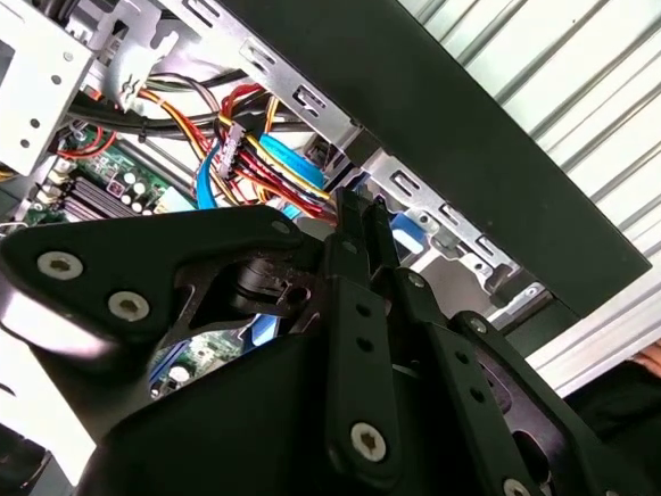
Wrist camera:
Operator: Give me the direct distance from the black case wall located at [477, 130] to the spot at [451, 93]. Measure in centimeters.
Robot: 1.7 centimeters
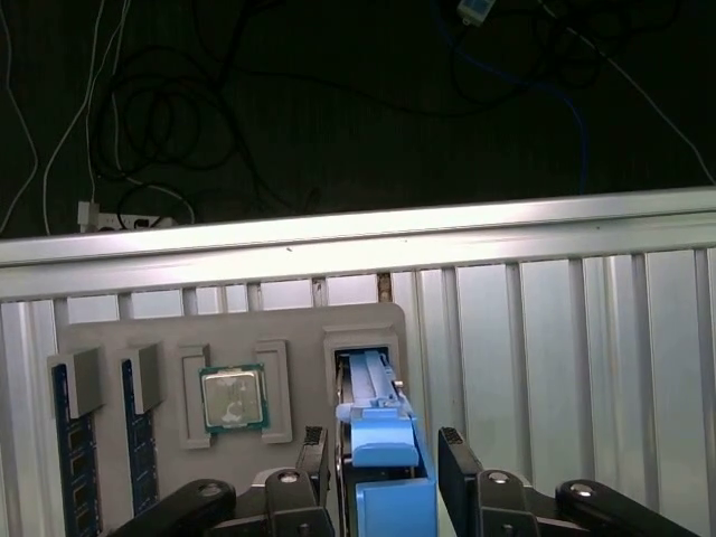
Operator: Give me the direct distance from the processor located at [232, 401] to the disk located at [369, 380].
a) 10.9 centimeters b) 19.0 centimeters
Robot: a
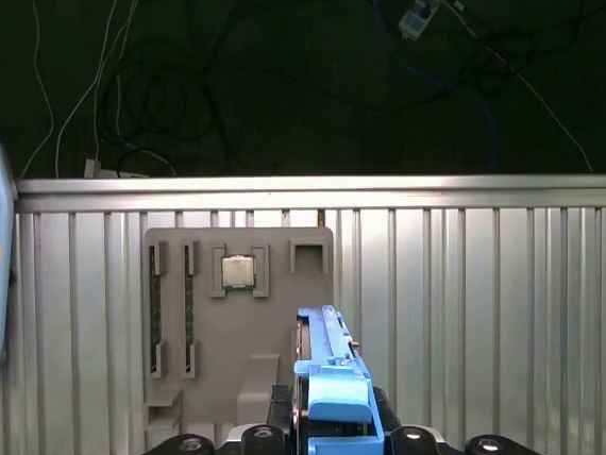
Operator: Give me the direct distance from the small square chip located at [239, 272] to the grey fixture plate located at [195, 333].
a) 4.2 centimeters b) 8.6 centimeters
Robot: b
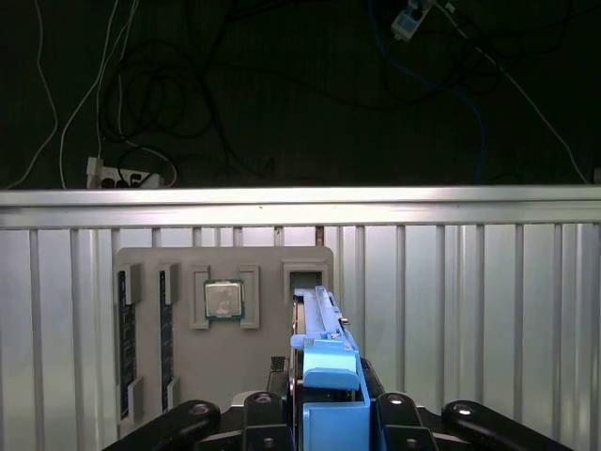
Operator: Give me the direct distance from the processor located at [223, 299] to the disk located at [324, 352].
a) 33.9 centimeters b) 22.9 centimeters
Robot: b
